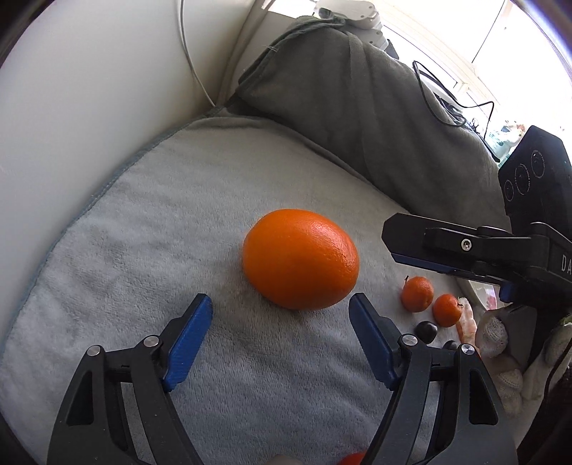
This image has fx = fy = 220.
Looking at the surface at column 115, row 288 and the surface at column 161, row 201, the one further back is the surface at column 161, row 201.
Looking at the surface at column 272, row 127 and the surface at column 175, row 299, the one further back is the surface at column 272, row 127.
Looking at the surface at column 154, row 283 and the surface at column 198, row 217, the one further back is the surface at column 198, row 217.
The photo places the surface at column 382, row 138 at a depth of 27.2 centimeters.
distance from the surface at column 115, row 288 to the surface at column 175, row 299 is roughly 3.9 centimeters
